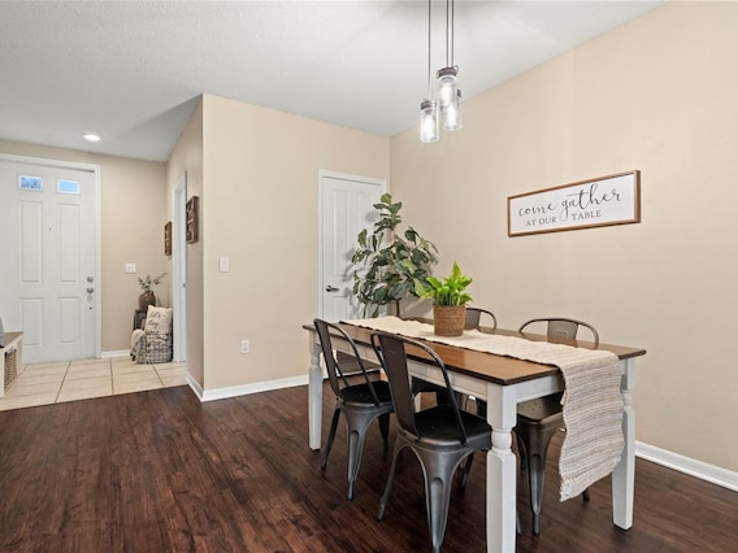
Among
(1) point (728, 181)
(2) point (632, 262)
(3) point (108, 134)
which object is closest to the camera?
(1) point (728, 181)

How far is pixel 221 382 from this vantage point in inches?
141

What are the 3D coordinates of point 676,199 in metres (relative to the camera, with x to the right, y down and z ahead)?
(1.72, -0.43, 2.30)

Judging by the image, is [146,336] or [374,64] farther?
[146,336]

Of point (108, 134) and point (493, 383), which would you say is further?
point (108, 134)

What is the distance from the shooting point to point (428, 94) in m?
3.35

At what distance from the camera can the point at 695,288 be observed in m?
2.22

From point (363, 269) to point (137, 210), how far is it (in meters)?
3.18

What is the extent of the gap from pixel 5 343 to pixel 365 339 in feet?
12.1

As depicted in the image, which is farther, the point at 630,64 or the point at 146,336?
the point at 146,336

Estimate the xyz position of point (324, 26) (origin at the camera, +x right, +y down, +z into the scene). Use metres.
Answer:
(-0.27, -1.50, 2.50)

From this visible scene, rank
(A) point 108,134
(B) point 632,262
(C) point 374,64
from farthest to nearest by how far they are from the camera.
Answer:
1. (A) point 108,134
2. (C) point 374,64
3. (B) point 632,262

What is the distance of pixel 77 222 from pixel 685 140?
597 cm

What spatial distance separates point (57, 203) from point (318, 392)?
14.6ft

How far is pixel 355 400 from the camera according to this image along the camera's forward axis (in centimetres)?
212

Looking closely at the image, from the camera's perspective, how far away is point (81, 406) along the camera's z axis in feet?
11.0

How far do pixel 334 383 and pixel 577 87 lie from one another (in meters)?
2.48

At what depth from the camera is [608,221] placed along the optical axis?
2.58 m

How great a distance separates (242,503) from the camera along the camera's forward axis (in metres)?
1.97

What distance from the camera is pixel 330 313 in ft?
14.1

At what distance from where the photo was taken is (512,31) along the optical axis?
8.39ft

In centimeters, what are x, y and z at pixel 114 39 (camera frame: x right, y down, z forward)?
(-159, -149, 263)

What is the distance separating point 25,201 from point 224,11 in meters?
3.98
